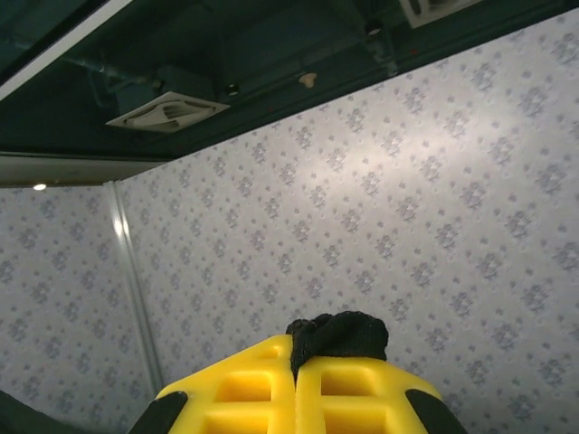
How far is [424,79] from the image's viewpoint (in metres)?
0.638

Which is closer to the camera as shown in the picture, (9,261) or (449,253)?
(449,253)

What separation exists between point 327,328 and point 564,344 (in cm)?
70.3

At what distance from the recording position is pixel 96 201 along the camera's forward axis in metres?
0.972

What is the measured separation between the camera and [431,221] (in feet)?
2.163

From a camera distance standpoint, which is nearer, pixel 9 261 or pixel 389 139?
pixel 389 139

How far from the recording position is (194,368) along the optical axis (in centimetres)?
96.3

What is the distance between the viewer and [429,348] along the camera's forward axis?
68.3cm

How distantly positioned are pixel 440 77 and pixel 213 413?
0.693 m

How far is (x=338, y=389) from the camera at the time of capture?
0.072 meters

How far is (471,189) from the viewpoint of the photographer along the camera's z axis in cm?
62.4

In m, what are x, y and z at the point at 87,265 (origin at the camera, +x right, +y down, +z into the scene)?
(-0.531, 0.125, 0.916)

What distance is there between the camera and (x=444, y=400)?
68.0cm

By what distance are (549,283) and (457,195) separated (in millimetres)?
207

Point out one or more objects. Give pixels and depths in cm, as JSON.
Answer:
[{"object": "patterned wall", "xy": [434, 226], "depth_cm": 65.8}]

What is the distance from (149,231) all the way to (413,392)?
1.009m

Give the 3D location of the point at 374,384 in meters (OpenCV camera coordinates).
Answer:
(0.016, 0.032, 0.067)

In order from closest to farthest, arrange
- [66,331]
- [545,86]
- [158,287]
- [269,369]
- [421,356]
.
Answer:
[269,369] < [545,86] < [421,356] < [66,331] < [158,287]
